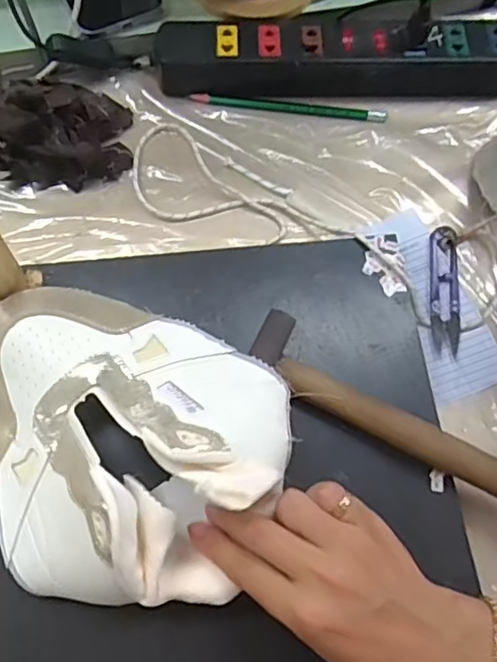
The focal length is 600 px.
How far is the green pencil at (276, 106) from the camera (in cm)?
51.5
